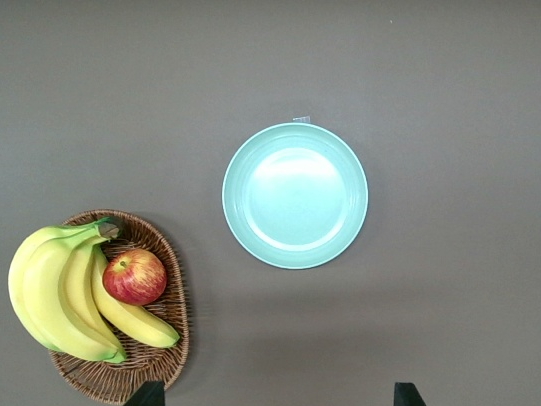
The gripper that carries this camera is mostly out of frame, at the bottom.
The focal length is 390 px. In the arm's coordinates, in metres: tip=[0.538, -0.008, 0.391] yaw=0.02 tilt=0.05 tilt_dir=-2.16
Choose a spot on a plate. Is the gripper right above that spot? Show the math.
Plate: at (295, 196)
Where the gripper would land: (305, 254)
Gap right in the image: about -0.012 m
Gap up in the image: about 0.080 m
Image right, in the arm's axes = (cos(yaw), sin(yaw)) = (cos(0.02), sin(0.02)) = (1.000, 0.020)
Image up, in the arm's axes = (-sin(yaw), cos(yaw)) = (-0.020, 1.000)
Move = gap right * image right + gap up * image up = -0.012 * (1.000, 0.020) + 0.080 * (-0.020, 1.000) = (-0.014, 0.080) m
Target = tip + move = (0.538, -0.008) + (-0.014, 0.080) = (0.524, 0.072) m
Distance to move = sqrt((-0.014)^2 + 0.080^2) = 0.081 m
Lined up (within 0.02 m)? 0.081 >= 0.02, so no
